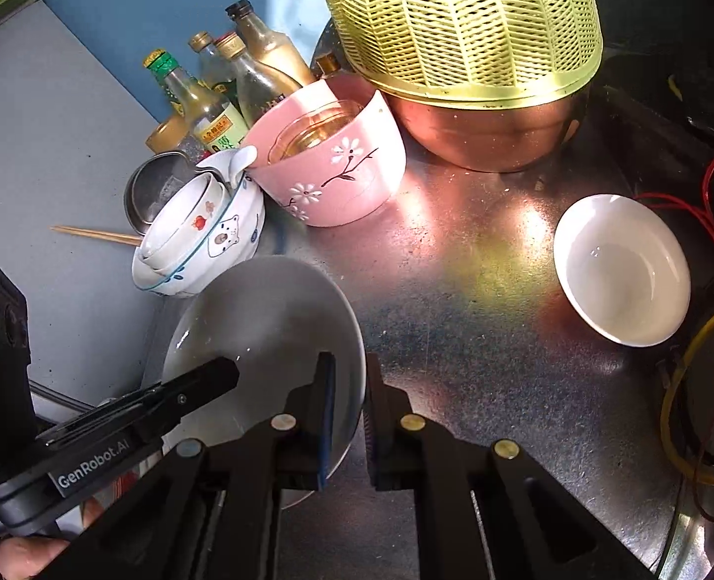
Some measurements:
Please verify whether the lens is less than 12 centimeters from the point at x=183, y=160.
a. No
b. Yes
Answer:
a
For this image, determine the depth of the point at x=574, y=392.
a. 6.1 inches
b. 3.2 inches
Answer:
a
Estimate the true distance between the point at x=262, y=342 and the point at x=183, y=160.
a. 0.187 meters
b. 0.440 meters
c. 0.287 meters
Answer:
c
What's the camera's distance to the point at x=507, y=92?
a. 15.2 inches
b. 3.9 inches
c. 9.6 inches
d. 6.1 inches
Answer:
d
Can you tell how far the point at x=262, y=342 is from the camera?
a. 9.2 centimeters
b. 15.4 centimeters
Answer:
b
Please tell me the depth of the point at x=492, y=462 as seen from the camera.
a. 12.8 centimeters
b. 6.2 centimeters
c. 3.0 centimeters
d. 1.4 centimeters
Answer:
b
